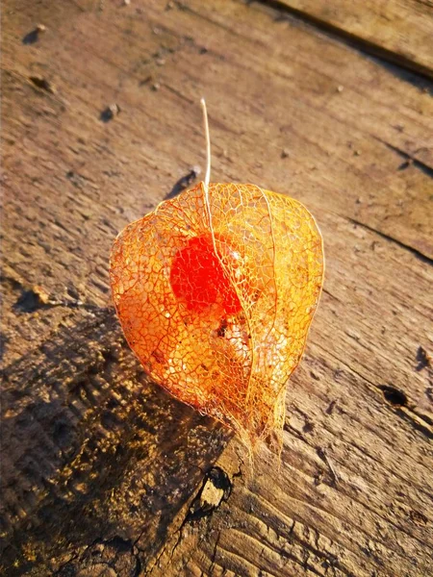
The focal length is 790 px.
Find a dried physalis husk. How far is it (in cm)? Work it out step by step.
Location: (220, 298)
Edge pixels: (209, 185), (245, 442)
Size in pixels = sqrt((245 - 209)**2 + (442 - 185)**2) = 260 px
Real size ~ 4.6 cm
Distance = focal length * real size / size in pixels = 790 * 4.6 / 260 = 14.0 cm
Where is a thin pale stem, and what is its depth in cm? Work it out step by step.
Location: (207, 145)
Edge pixels: (203, 98), (207, 192)
Size in pixels = sqrt((207 - 203)**2 + (192 - 98)**2) = 94 px
Real size ~ 1.7 cm
Distance = focal length * real size / size in pixels = 790 * 1.7 / 94 = 14.3 cm
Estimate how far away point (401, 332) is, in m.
0.162
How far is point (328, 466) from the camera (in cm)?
14.5
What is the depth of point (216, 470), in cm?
14.1
